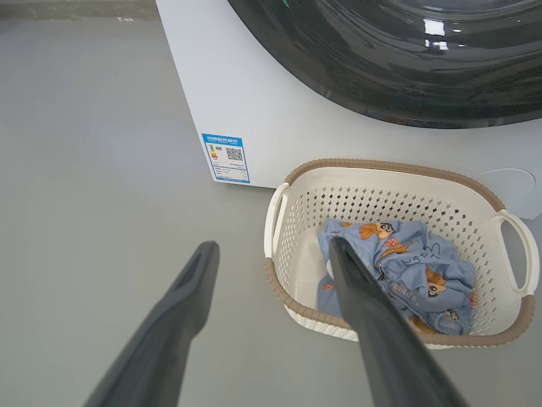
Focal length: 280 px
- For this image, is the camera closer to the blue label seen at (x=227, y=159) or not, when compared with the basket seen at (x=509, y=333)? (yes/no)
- no
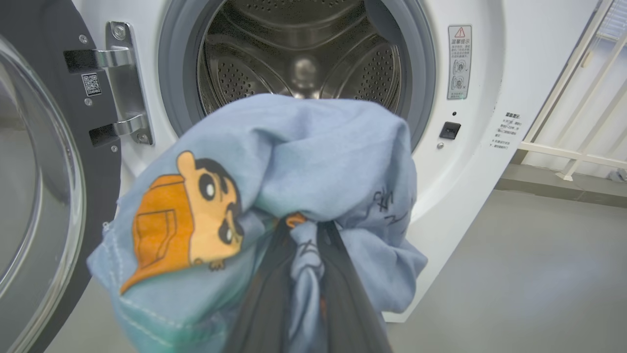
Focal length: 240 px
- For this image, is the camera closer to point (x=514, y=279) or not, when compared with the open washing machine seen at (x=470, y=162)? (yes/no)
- no
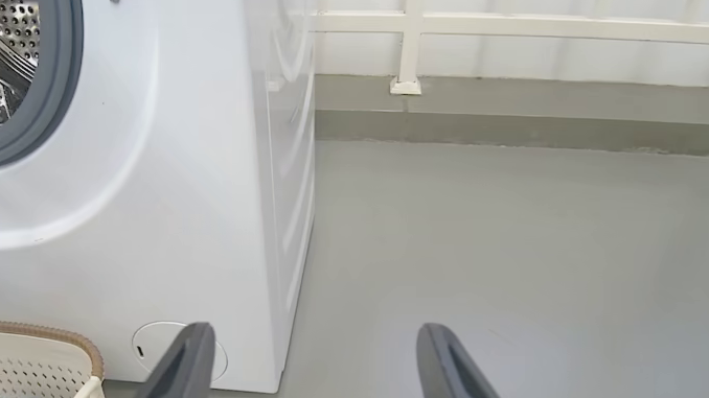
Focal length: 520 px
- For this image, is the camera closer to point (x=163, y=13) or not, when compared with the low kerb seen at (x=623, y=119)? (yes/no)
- yes
